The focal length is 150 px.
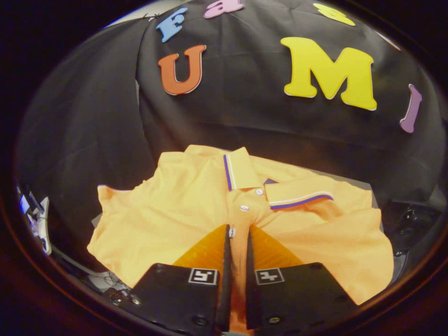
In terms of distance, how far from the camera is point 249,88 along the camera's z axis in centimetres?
49.0

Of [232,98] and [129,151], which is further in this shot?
[129,151]

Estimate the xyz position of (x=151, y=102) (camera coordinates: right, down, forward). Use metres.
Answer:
(-0.431, -0.429, 0.721)

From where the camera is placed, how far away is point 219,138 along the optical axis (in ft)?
2.228

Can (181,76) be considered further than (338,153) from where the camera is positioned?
Yes

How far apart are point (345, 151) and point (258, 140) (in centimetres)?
36.8

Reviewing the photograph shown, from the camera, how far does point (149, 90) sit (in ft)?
2.215

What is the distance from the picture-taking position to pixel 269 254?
0.282 feet

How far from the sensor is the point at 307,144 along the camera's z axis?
1.680 ft

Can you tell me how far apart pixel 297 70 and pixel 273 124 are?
0.876ft

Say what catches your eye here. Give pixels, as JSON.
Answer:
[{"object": "orange polo shirt", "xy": [170, 215]}]

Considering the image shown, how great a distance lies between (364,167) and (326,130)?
10.56 inches

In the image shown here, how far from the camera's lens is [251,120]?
0.565 meters

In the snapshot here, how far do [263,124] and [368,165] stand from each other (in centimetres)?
50.7

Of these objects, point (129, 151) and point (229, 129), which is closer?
point (229, 129)

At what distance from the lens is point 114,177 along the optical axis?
2.303 ft

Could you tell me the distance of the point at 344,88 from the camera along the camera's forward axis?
0.311 metres

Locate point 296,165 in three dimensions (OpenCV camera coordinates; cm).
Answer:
(30.1, -1.5, 58.1)
